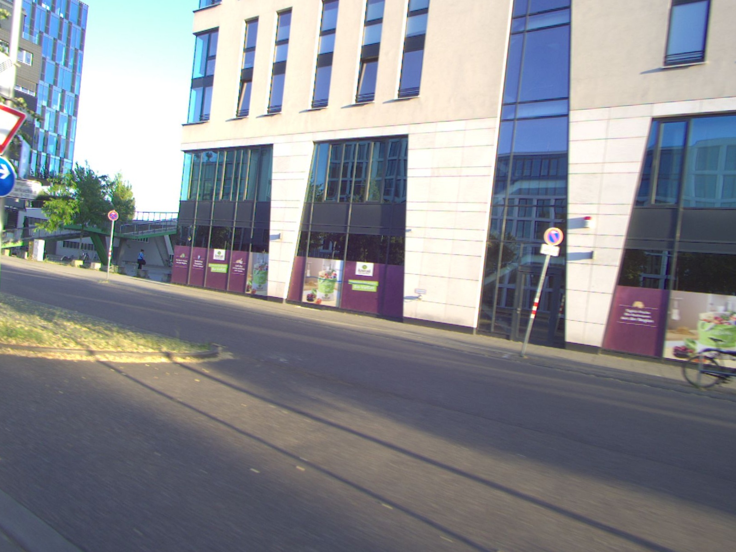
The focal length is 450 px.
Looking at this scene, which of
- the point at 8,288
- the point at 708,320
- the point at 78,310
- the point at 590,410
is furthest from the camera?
the point at 8,288

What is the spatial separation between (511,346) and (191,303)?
1090 cm

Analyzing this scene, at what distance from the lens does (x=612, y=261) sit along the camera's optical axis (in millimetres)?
13936

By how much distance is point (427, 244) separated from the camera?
1670 cm

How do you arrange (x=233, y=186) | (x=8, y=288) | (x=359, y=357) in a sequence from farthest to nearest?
(x=233, y=186) → (x=8, y=288) → (x=359, y=357)

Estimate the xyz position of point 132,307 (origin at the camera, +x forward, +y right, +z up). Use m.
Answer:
(13.12, -7.02, -0.90)

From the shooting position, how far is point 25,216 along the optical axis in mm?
55800

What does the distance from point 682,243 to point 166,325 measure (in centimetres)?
1403

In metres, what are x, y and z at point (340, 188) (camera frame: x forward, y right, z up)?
(18.82, -1.17, 3.47)

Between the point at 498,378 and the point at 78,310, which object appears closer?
the point at 498,378

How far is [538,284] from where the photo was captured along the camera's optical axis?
59.1 ft

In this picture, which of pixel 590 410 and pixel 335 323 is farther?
pixel 335 323

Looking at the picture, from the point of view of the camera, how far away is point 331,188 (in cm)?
1904

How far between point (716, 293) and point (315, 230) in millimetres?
13493

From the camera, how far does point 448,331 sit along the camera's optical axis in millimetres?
15766

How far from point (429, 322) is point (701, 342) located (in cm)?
776

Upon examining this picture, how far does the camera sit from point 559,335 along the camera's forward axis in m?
14.6

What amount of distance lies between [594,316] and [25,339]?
46.3ft

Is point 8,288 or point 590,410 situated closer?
point 590,410

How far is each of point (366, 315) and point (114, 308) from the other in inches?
354

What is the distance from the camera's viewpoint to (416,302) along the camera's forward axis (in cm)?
1676

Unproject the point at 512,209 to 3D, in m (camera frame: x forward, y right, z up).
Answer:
(18.63, 5.76, 2.55)

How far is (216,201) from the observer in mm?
22104
